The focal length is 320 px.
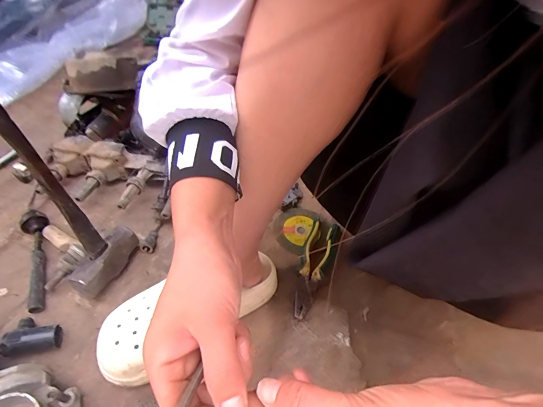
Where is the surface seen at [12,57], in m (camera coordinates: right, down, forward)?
(-0.682, -0.383, 0.813)

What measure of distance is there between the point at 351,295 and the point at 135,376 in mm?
327

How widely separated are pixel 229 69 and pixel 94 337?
0.376 metres

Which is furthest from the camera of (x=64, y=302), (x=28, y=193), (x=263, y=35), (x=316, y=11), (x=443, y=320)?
(x=28, y=193)

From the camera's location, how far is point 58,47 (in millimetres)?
902

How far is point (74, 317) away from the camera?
16.83 inches

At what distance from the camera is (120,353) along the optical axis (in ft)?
1.161

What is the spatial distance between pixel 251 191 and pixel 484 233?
0.194m

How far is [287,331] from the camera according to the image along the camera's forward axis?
0.456 meters

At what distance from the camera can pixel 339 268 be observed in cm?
55.9

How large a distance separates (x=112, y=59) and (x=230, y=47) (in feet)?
1.380

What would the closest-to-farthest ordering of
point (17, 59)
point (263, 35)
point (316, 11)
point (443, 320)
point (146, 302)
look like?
point (316, 11), point (263, 35), point (146, 302), point (443, 320), point (17, 59)

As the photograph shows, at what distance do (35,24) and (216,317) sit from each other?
1.234 m

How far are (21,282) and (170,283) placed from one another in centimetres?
38.2

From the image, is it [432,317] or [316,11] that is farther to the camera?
[432,317]

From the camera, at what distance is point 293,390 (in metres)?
0.177

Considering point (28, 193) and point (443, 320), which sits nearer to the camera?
point (443, 320)

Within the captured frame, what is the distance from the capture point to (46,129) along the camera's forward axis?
0.727 meters

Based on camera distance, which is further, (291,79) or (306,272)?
(306,272)

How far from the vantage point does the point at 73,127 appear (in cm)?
63.9

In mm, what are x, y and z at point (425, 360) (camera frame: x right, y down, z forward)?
(205, 211, 449)

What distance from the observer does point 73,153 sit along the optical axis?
1.958 feet

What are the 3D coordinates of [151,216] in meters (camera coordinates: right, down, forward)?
(-0.214, 0.024, 0.567)
